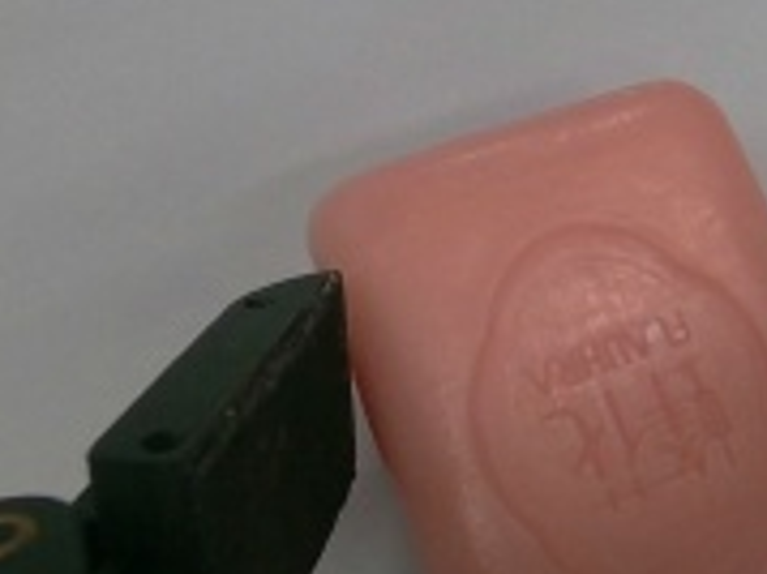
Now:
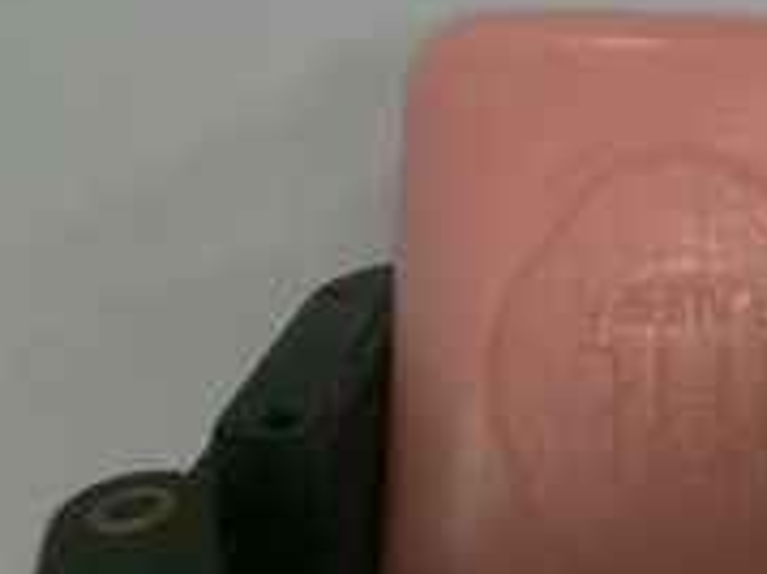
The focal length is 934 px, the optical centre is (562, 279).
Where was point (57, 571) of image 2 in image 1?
on the gripper
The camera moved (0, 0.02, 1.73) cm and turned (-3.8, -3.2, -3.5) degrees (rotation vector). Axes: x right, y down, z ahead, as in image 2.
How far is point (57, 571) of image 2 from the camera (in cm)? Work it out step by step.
Same point in image 1: it moves with the camera, so can't triangulate
Depth by eye ≈ 5.9 cm
